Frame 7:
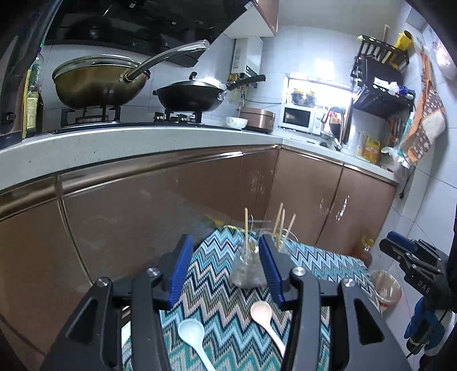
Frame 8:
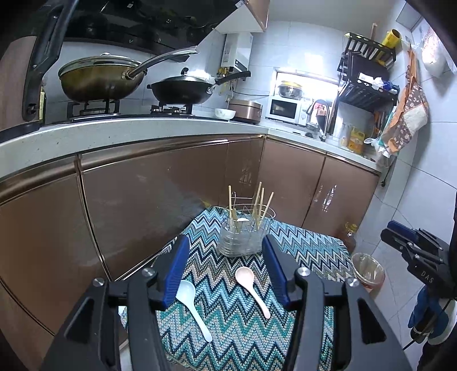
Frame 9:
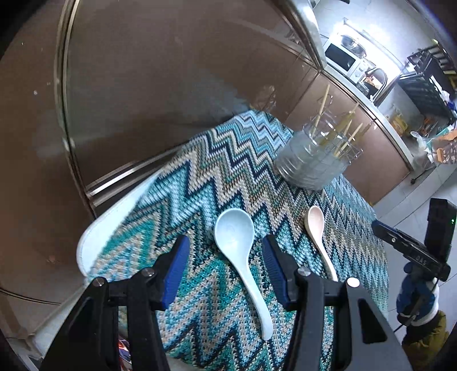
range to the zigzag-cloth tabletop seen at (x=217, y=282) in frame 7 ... 398 millimeters
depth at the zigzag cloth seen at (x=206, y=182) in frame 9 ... 224 millimeters
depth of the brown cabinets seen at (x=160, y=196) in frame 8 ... 437 millimeters
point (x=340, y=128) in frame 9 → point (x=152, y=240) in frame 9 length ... 279 millimeters
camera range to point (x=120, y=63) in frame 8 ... 314 millimeters
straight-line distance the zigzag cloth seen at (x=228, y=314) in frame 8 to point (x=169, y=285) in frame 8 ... 320 millimeters
